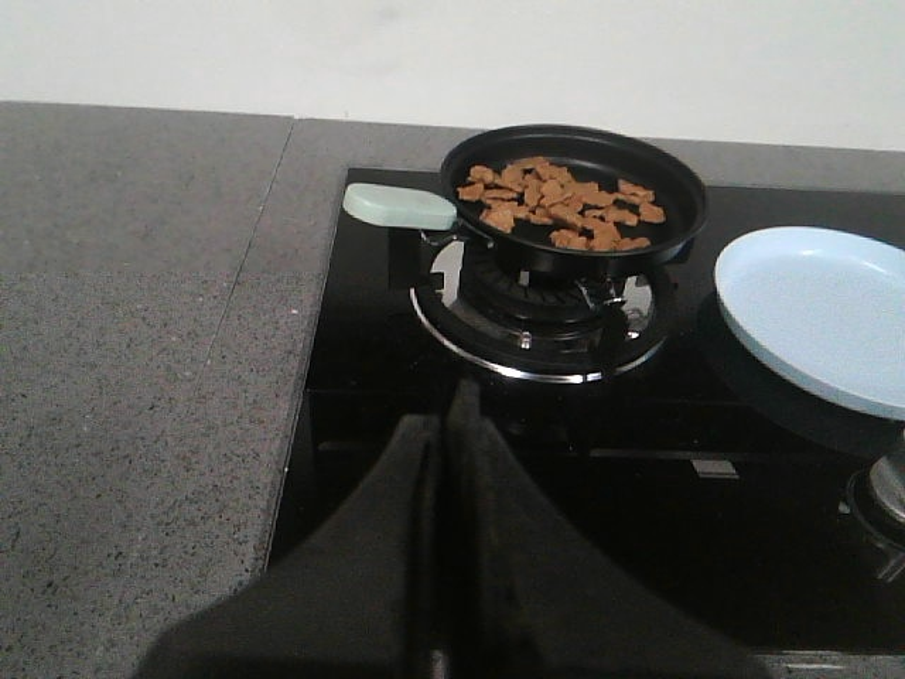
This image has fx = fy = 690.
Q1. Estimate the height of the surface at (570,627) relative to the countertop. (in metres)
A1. about 0.239 metres

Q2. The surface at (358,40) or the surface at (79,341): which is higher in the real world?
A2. the surface at (358,40)

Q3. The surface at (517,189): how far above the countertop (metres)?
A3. about 0.074 metres

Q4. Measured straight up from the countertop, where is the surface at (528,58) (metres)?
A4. about 0.070 metres

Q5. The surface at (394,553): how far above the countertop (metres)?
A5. about 0.230 metres

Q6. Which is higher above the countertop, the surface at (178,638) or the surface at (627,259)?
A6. the surface at (178,638)

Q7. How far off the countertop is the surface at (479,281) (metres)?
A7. about 0.037 metres

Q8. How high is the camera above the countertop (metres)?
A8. about 0.298 metres

